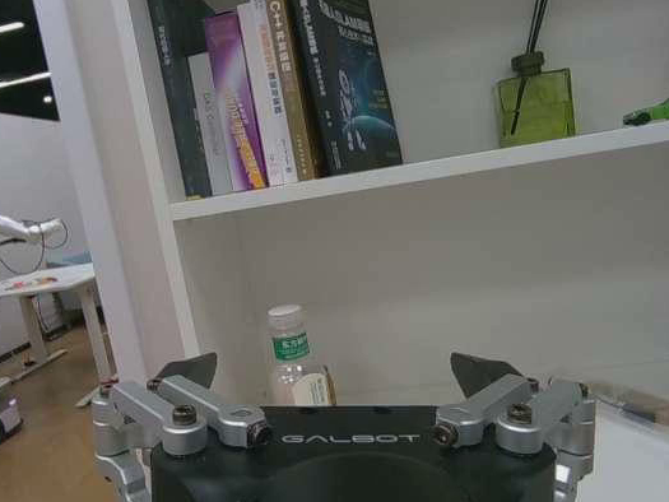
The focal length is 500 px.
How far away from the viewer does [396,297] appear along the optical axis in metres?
0.78

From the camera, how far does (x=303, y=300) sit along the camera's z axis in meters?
0.79

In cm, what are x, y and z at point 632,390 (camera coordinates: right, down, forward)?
(38.1, 17.8, 65.9)

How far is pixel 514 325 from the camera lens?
2.524 ft

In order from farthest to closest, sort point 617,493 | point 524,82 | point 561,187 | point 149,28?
point 561,187 → point 524,82 → point 149,28 → point 617,493

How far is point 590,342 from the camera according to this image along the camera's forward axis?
2.503 feet

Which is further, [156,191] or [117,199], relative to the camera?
[117,199]

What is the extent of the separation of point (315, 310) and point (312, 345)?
5.9 centimetres

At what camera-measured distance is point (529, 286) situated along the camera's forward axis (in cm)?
75.8

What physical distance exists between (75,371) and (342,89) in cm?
370.9

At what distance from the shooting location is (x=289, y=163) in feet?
1.86

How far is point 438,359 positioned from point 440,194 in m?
0.26

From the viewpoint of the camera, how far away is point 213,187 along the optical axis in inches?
23.82

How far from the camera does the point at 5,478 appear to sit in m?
2.23

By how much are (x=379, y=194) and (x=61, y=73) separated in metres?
0.53

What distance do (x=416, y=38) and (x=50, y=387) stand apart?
3.55 metres

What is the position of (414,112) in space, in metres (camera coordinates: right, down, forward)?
(0.115, -0.199, 0.726)

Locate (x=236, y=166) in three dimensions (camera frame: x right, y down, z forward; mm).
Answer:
(-117, -101, 591)

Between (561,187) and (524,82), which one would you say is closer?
(524,82)

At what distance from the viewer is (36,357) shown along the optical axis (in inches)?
151.51

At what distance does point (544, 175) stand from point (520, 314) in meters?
0.21

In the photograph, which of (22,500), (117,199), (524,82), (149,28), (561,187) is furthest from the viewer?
(22,500)

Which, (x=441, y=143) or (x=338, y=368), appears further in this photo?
(x=338, y=368)
